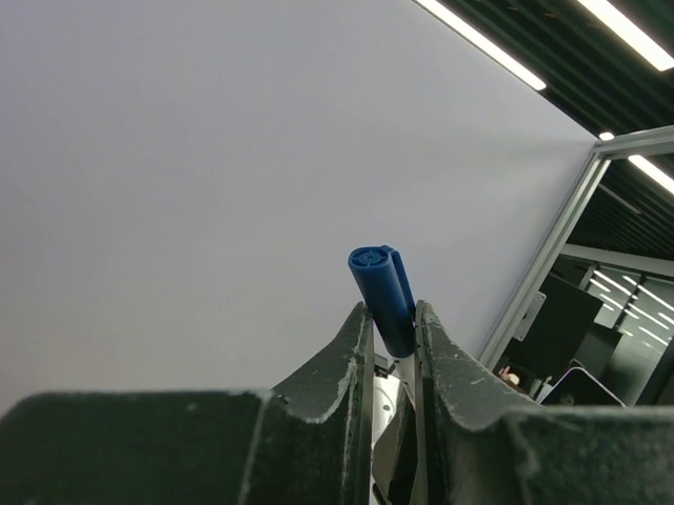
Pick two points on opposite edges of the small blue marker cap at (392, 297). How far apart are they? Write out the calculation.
Physical size ≈ 1.4 cm
Endpoints: (368, 308), (410, 290)
Apparent size = √((410 - 368)² + (308 - 290)²) = 46 px
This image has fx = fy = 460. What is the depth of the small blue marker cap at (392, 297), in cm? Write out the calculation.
Distance from the camera = focal length × physical size / apparent size = 460 × 1.4 / 46 = 14.0 cm
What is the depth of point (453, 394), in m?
0.09
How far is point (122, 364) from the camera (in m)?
0.72
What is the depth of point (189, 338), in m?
0.74
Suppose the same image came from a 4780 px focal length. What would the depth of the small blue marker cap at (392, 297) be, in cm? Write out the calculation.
Distance from the camera = focal length × physical size / apparent size = 4780 × 1.4 / 46 = 145.5 cm
